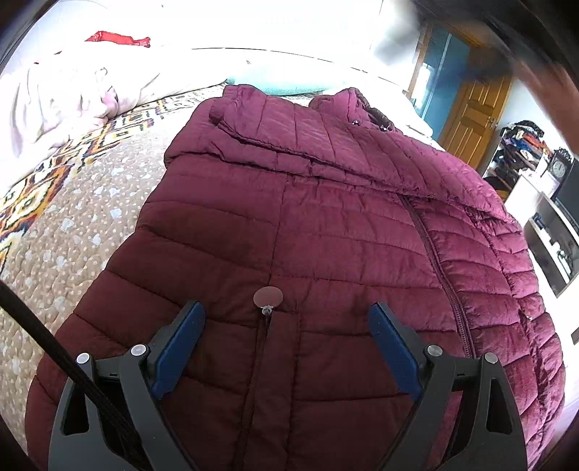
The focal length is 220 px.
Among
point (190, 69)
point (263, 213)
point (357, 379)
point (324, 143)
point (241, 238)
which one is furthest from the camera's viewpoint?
point (190, 69)

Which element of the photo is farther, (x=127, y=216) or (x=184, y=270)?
(x=127, y=216)

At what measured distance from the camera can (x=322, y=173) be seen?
212 millimetres

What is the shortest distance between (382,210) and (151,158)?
27.8 centimetres

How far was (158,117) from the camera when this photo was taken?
384 millimetres

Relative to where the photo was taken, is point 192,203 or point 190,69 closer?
point 192,203

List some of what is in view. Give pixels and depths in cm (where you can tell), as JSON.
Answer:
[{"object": "collar", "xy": [358, 105], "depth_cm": 43.7}, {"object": "turquoise pillow", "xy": [275, 87], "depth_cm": 62.6}, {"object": "maroon quilted jacket", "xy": [326, 225], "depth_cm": 17.3}, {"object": "wooden door", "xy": [470, 120]}, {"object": "tan bedspread", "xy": [72, 232]}]

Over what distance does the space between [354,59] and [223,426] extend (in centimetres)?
229.0

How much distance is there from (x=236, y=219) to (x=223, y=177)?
0.170 ft

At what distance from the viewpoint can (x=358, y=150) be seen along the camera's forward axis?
220 mm

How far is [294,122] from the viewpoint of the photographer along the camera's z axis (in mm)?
222

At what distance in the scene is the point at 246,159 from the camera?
0.20 m

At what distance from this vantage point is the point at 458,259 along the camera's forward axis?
174mm

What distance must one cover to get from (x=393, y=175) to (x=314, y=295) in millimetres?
163

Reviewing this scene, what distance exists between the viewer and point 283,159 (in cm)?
20.4

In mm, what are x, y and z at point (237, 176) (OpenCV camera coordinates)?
(-45, -58, 190)

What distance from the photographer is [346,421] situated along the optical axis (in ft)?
0.25

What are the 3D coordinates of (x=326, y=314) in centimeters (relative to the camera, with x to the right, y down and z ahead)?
(2.2, 4.2, 12.1)
